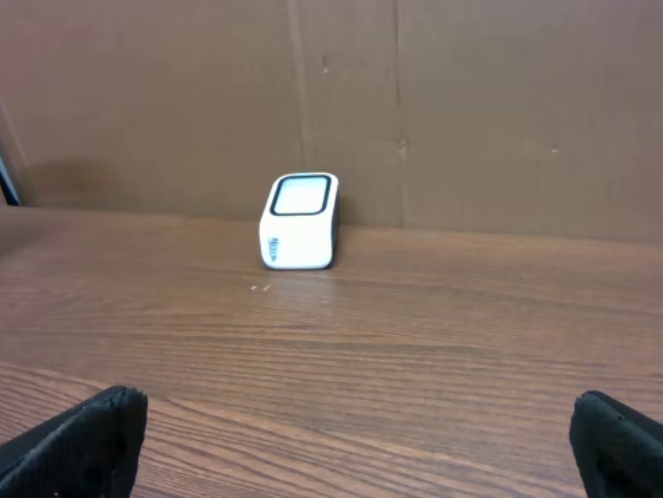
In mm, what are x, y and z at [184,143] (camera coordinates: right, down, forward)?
(-238, -172, 745)

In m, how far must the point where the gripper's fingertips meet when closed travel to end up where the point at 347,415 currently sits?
0.260

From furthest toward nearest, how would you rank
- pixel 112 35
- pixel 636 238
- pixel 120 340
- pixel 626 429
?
pixel 112 35, pixel 636 238, pixel 120 340, pixel 626 429

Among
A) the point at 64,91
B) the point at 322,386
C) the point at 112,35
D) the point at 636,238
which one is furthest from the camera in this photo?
the point at 64,91

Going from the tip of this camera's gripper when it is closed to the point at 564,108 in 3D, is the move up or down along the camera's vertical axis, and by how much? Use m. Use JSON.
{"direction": "up", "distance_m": 0.199}

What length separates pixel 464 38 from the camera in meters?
0.517

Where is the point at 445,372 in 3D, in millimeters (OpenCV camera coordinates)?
(95, 103, 368)

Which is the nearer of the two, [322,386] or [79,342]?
[322,386]

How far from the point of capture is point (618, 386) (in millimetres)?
331

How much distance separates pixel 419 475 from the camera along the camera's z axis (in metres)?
0.286

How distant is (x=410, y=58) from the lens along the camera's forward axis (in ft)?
1.808

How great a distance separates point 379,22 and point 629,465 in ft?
1.873

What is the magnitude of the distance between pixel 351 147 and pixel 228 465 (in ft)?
1.456

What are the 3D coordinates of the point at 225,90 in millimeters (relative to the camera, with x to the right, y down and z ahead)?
(-156, -235, 674)

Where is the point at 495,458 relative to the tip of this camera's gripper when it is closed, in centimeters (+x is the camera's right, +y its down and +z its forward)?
(10.3, 10.4, 19.4)

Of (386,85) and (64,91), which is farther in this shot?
(64,91)

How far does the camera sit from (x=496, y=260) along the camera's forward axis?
532mm

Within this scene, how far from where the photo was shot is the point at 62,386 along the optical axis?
0.407 meters

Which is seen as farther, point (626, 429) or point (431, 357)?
point (431, 357)

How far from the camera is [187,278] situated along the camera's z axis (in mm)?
573

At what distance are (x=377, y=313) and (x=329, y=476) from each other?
0.624 feet

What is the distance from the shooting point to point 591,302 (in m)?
0.434

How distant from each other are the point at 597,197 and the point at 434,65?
0.849 ft

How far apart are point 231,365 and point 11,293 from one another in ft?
1.179

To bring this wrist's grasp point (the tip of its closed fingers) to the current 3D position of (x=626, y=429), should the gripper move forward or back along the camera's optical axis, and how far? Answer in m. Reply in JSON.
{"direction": "back", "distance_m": 0.022}

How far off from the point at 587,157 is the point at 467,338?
0.944 ft

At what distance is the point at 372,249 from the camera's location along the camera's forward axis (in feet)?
1.952
